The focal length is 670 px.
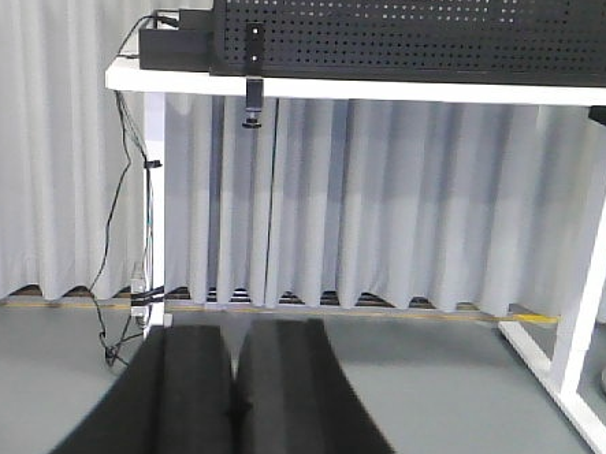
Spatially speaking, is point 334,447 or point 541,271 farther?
point 541,271

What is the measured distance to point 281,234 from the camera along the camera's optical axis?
2.052 metres

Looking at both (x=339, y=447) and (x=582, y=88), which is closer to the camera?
(x=339, y=447)

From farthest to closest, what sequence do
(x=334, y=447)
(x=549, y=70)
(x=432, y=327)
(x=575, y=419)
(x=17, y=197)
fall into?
(x=432, y=327) > (x=17, y=197) > (x=575, y=419) > (x=549, y=70) > (x=334, y=447)

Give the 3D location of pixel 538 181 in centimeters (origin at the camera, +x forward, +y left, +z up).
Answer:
(211.1, -70.0, 14.0)

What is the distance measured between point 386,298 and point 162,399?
2.137m

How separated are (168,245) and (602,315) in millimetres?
1367

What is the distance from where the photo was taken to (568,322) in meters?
1.795

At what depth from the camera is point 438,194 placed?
6.897 ft

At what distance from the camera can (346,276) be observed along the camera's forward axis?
2.120 m

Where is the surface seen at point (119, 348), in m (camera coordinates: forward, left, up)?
(1.821, 0.500, -0.332)

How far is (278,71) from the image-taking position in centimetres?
118.0

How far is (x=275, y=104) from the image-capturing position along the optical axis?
1.883 metres

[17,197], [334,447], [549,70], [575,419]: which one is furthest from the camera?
[17,197]

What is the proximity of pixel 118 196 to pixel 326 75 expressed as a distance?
1.007m

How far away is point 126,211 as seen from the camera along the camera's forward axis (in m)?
2.020

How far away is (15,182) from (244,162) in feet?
2.224

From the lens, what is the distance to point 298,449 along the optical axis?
8.3 cm

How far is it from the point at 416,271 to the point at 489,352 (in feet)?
1.048

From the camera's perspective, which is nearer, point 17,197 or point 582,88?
point 582,88

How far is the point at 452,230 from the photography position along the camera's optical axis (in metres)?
2.108

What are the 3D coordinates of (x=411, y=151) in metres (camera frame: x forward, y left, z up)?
(2.004, -0.313, 0.223)

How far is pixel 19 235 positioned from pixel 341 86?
4.144ft
